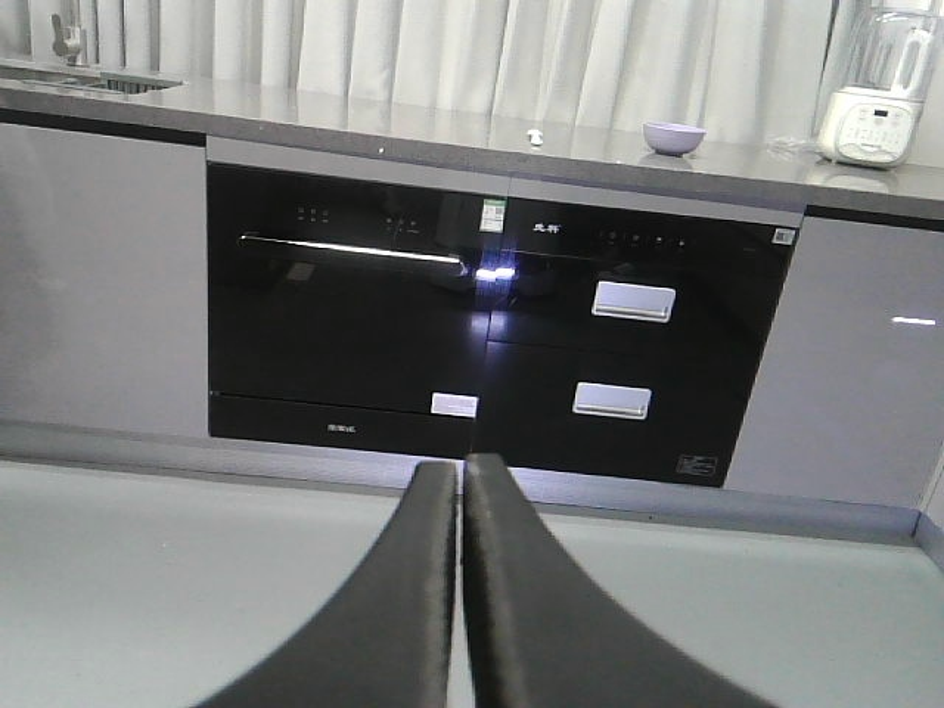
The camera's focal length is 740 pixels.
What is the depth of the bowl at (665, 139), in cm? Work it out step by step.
True size ≈ 11.7 cm
Edge pixels: (645, 139), (701, 139)
Size in pixels = 701 − 645 = 56 px
Distance = focal length × true size / size in pixels = 740 × 11.7 / 56 = 154.6 cm
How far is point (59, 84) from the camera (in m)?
1.581
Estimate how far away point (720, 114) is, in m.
1.945
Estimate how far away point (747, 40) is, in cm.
186.5
